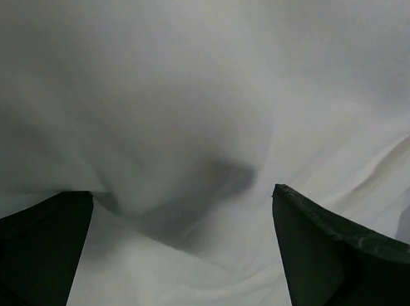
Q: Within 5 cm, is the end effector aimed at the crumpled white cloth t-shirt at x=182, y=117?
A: Yes
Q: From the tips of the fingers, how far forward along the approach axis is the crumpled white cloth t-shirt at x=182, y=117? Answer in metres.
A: Approx. 0.023 m.
